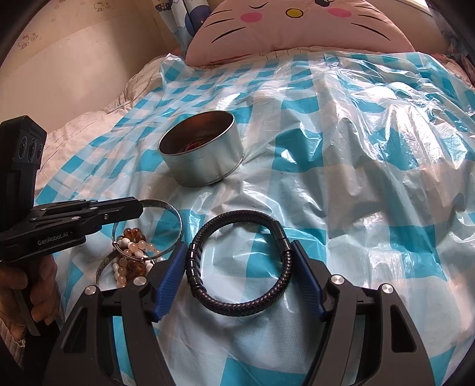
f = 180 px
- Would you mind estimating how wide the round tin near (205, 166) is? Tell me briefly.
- Roughly 0.088 meters.
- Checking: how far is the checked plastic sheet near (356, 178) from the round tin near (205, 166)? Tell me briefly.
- Somewhere around 0.147 meters.
